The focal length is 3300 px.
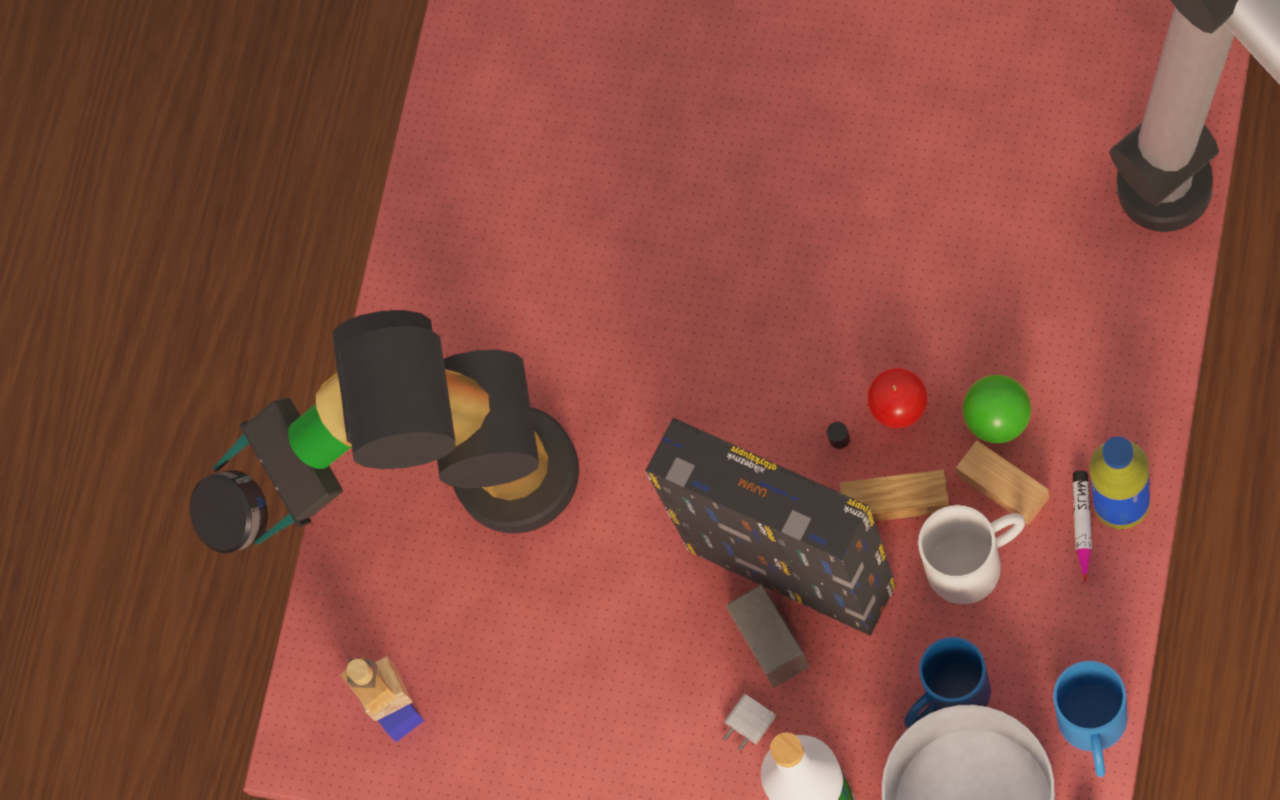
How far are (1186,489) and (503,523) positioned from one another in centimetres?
124.5

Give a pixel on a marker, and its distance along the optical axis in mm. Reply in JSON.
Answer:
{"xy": [1082, 519], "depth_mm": 3400}

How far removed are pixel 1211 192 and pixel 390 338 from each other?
904 mm

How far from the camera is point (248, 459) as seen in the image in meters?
4.597

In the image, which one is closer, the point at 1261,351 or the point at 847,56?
the point at 847,56

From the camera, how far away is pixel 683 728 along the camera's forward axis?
341.5cm

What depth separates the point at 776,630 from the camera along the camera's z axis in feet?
11.039

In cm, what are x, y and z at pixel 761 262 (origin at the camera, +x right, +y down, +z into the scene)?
(13.1, -14.9, 356.2)

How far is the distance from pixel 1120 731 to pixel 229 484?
95.7cm

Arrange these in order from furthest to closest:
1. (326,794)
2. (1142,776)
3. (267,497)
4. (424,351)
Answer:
(267,497)
(1142,776)
(326,794)
(424,351)

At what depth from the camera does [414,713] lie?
3.424m

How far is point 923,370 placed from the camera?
3.495 metres

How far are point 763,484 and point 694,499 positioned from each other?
0.077 metres

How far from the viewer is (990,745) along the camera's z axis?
335.4 cm

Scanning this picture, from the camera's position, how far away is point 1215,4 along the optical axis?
2.831 meters

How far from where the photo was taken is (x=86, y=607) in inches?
179.79

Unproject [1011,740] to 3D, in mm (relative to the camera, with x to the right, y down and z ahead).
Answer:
(378, 346, 3352)

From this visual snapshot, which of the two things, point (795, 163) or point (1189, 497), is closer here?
point (795, 163)
